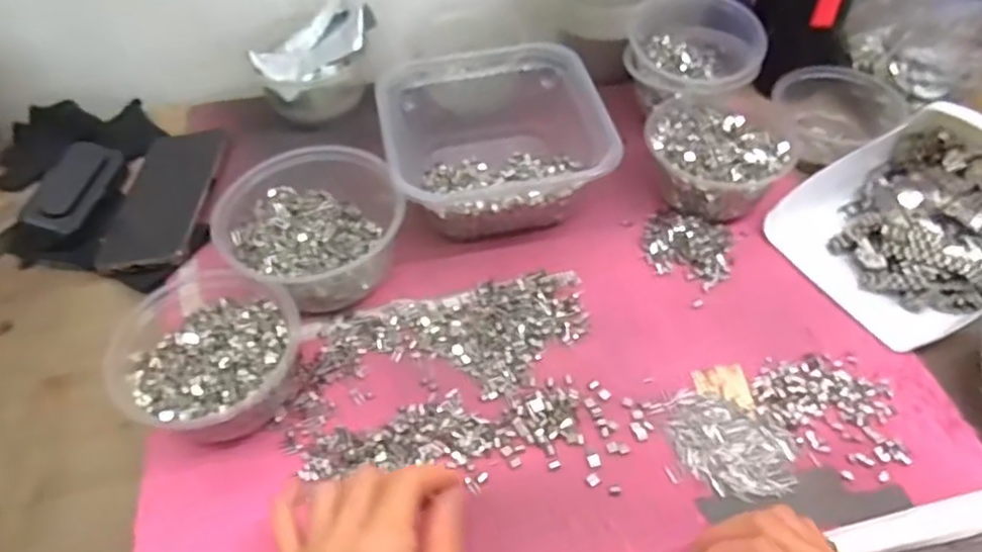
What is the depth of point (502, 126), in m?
0.529
